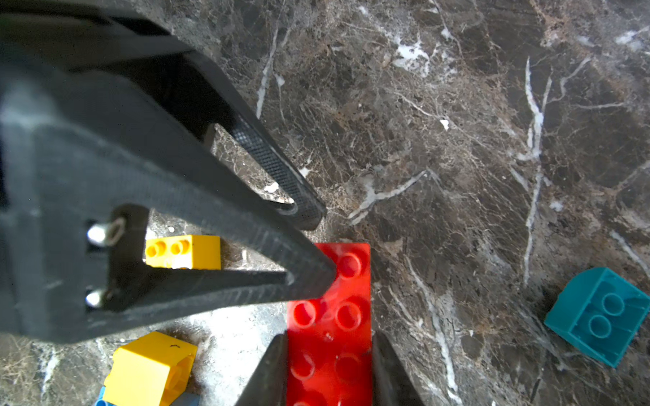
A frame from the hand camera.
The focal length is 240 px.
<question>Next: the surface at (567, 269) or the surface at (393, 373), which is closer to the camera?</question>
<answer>the surface at (393, 373)</answer>
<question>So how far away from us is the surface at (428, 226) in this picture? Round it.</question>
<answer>around 19 centimeters</answer>
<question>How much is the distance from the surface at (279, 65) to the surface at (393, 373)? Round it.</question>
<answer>around 22 centimeters</answer>
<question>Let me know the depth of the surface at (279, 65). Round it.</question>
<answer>around 21 centimeters</answer>
